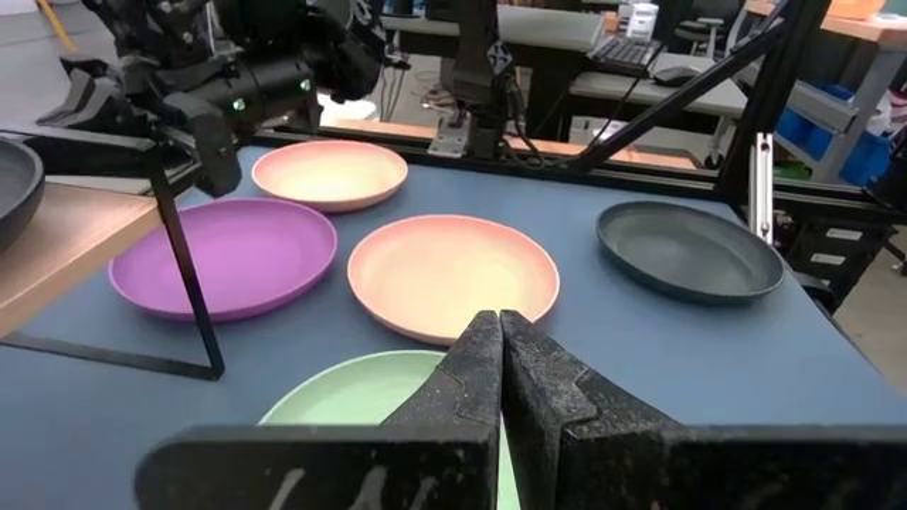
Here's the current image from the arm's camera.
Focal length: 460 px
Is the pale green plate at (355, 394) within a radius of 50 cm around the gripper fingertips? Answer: yes
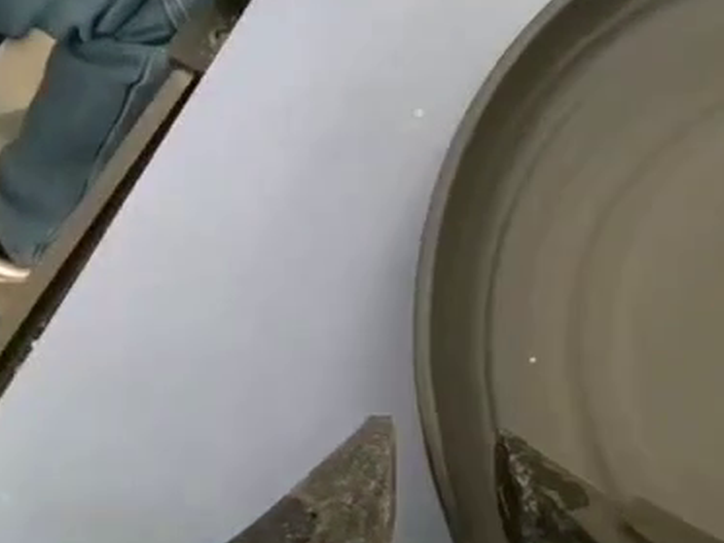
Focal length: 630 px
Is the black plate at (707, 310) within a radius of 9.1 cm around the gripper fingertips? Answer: yes
